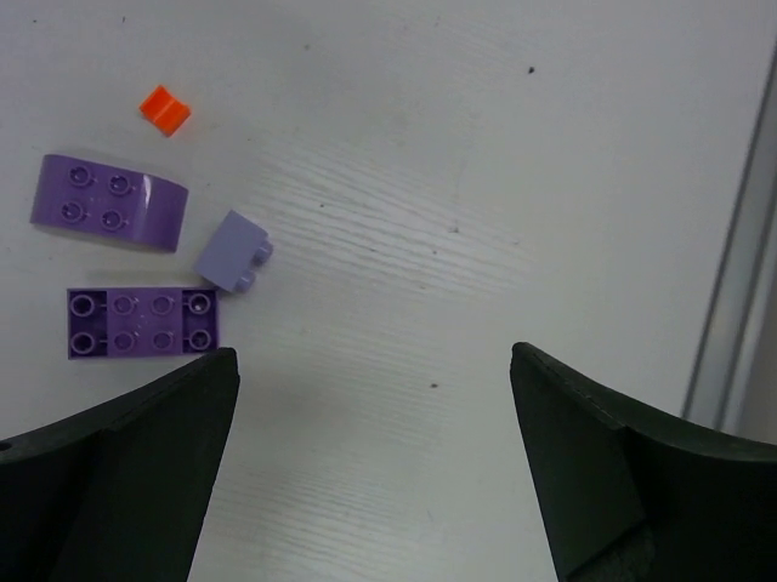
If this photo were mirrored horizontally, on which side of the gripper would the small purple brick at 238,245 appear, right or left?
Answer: Right
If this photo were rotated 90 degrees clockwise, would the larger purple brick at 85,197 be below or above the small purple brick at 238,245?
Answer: Above
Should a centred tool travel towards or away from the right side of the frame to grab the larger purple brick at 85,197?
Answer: Away from
